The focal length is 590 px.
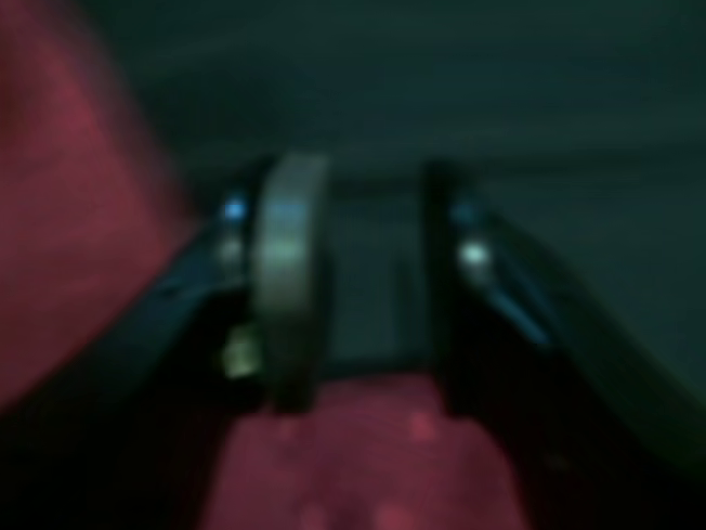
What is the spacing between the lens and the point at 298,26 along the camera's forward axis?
195 millimetres

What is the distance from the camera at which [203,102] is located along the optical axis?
190 mm

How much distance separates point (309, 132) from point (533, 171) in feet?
0.250

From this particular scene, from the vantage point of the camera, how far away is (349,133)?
19.4 centimetres

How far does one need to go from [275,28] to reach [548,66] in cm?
9.4

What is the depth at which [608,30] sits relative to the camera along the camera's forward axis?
20.6cm

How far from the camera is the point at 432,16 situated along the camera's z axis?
0.201m

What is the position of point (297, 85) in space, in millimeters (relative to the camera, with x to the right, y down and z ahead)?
(-18, -59, 192)

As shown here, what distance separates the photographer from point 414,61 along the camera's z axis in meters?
0.198

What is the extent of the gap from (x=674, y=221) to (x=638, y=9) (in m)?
0.077

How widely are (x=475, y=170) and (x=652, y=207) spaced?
0.211 ft

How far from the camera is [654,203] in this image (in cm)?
20.3

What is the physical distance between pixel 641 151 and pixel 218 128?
0.144m

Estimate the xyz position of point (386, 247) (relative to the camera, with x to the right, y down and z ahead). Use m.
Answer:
(0.011, -0.006, 0.191)

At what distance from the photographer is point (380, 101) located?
196 millimetres

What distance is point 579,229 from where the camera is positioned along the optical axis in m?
0.199

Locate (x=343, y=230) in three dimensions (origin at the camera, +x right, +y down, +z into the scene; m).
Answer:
(-0.003, -0.011, 0.190)

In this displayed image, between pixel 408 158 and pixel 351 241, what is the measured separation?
0.111 ft
